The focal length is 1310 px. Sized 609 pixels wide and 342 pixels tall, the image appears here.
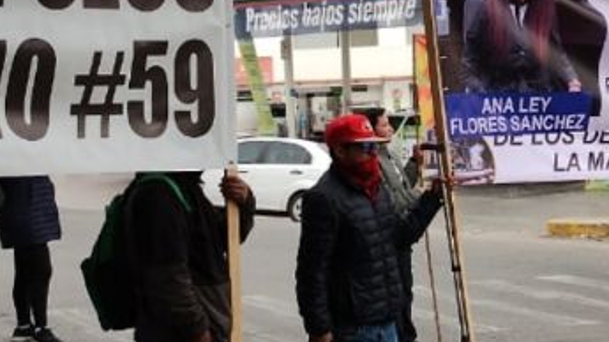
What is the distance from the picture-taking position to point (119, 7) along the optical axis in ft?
17.7

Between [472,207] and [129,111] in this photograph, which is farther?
[472,207]

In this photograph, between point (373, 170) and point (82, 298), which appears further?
point (82, 298)

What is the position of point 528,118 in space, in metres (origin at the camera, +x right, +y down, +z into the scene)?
(1.18, -0.28, 6.92)

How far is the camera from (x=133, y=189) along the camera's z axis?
512 cm

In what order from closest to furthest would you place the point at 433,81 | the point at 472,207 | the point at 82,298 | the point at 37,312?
the point at 433,81, the point at 37,312, the point at 82,298, the point at 472,207

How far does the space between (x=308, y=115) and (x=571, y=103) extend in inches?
1637

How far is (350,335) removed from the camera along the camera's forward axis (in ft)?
19.3

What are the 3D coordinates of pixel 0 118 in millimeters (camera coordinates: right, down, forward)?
(-1210, -207, 5169)

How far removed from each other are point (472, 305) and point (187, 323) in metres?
7.35

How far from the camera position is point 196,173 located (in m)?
5.28

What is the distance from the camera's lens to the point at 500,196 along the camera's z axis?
27.8 metres

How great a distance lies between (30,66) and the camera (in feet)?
17.1

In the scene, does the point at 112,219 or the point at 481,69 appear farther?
the point at 481,69

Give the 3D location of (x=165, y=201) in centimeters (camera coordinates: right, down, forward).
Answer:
(-53, 12, 499)

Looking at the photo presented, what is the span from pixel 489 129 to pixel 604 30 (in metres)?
1.04

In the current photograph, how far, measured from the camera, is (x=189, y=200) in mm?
5150

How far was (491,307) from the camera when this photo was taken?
11901 millimetres

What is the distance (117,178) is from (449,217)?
3133 cm

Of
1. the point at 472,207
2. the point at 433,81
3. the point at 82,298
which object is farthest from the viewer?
the point at 472,207

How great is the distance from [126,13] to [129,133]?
51 cm

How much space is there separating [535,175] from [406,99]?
44.7 m

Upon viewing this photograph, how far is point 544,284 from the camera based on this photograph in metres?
13.5
